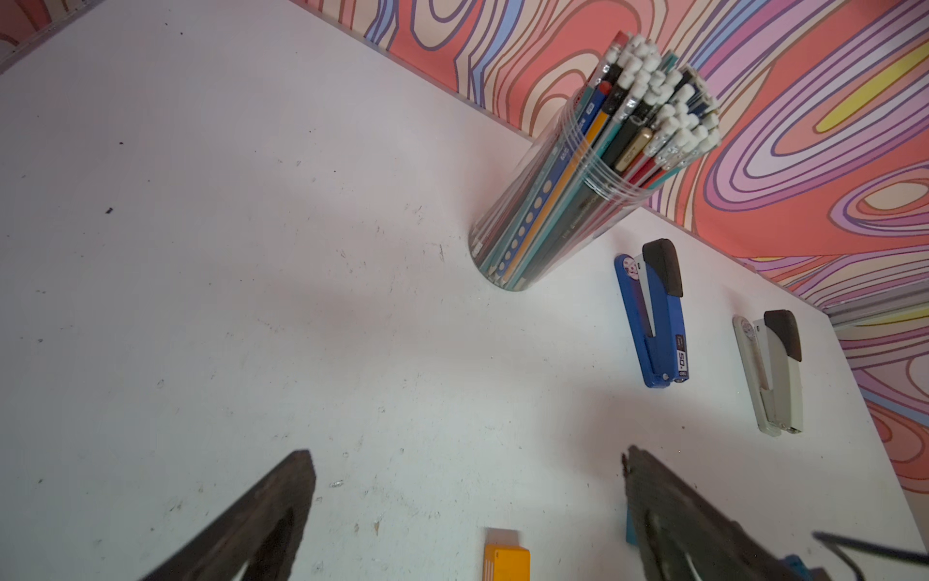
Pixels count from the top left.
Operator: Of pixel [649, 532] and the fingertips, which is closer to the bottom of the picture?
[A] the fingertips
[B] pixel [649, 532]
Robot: B
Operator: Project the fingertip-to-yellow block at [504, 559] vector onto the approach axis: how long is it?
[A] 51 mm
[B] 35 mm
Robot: A
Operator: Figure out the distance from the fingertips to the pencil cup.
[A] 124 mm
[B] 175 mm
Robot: B
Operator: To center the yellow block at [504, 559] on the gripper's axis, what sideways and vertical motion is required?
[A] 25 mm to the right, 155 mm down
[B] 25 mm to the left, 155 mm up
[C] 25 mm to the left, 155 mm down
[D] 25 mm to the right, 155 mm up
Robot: A
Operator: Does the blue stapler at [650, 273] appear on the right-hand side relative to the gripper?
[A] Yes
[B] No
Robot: A
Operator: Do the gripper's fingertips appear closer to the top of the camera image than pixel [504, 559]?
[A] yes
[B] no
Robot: A
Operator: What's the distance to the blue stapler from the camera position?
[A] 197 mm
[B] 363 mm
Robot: B
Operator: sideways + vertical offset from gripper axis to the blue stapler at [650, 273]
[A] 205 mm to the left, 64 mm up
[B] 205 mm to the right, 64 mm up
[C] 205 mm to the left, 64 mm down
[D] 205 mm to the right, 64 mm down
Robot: D
